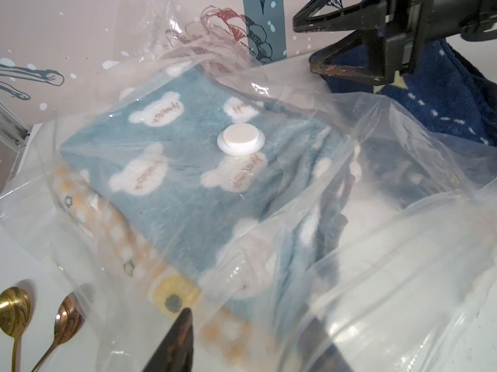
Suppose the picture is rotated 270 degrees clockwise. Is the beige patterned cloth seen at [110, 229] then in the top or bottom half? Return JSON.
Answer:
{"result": "bottom"}
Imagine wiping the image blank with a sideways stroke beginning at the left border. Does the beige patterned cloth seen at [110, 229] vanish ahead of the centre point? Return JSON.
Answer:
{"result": "yes"}
